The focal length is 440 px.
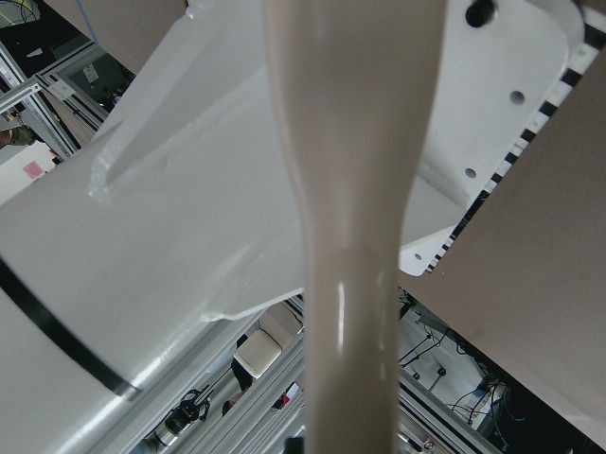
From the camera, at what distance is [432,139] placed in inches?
9.87

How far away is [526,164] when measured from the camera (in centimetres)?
23.6

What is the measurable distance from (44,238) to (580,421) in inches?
16.96

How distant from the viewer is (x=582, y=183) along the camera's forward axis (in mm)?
219

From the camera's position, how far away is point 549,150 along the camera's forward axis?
22.0cm

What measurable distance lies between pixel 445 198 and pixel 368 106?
0.11 meters

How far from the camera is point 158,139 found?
0.672 feet

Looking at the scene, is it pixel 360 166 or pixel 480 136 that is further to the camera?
pixel 480 136

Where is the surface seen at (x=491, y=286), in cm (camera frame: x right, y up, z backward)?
(14.4, -4.7, -33.6)

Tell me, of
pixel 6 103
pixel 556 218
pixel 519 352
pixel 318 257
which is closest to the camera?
pixel 318 257

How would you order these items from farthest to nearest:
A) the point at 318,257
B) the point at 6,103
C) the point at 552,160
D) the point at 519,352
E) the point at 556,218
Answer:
the point at 6,103
the point at 519,352
the point at 556,218
the point at 552,160
the point at 318,257

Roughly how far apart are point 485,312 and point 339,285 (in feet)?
0.88

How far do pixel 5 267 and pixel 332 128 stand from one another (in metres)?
0.15

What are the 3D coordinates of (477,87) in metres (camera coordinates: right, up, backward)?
(0.081, 0.065, -0.205)

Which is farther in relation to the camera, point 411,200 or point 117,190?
point 411,200

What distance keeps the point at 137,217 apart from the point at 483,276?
0.839 ft

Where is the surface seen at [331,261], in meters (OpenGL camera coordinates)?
(0.010, -0.013, -0.163)

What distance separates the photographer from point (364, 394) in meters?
0.12

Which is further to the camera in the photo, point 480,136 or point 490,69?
point 480,136

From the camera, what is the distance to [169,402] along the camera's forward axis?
37.3cm

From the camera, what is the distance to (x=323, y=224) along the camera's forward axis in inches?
7.32

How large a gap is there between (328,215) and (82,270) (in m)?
0.11

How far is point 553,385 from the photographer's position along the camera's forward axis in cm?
36.9
